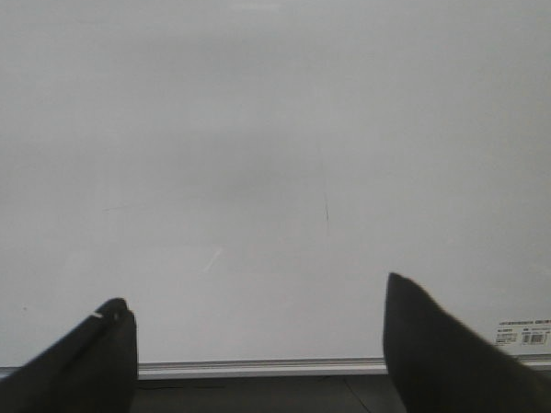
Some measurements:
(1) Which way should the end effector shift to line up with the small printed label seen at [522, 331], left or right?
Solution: Right.
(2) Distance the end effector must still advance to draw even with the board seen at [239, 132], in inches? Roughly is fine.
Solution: 9 inches.
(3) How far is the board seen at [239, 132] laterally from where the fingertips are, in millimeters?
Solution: Left 16 millimeters.
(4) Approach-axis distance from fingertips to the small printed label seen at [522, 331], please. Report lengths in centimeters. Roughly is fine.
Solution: 24 centimeters.
